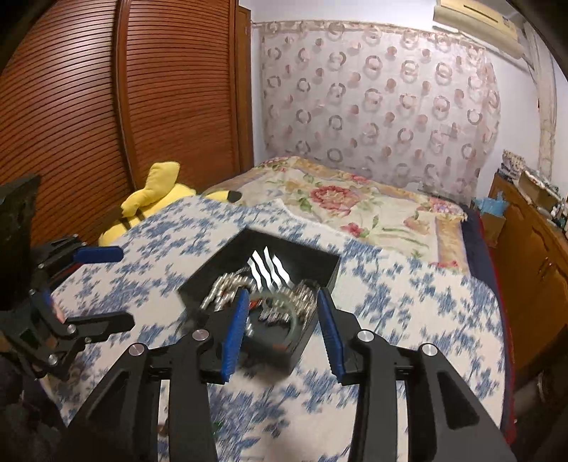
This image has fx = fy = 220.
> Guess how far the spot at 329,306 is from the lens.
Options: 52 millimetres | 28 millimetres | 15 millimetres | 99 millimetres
99 millimetres
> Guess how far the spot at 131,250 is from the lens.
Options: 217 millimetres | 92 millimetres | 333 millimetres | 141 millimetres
333 millimetres
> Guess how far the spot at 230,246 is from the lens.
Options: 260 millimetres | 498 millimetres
260 millimetres
